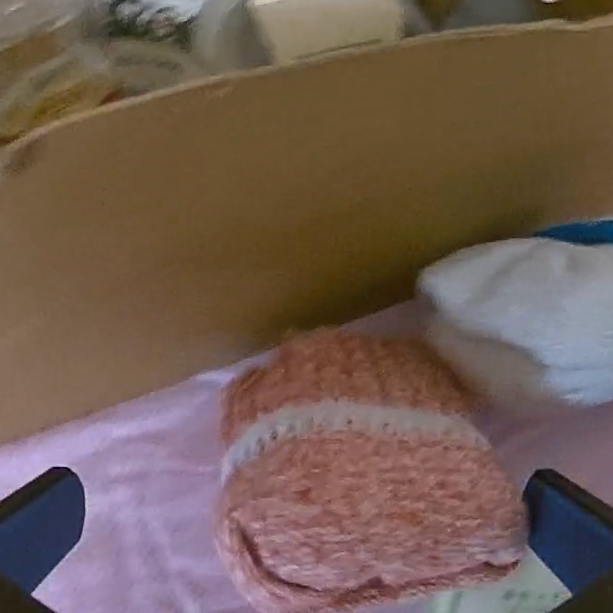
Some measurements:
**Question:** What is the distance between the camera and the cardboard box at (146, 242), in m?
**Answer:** approximately 0.135 m

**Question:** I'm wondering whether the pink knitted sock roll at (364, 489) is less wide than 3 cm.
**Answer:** no

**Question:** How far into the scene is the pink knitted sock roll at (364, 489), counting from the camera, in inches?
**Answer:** approximately 4.8 in

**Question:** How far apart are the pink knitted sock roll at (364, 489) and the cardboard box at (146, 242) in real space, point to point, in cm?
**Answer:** approximately 6.5 cm

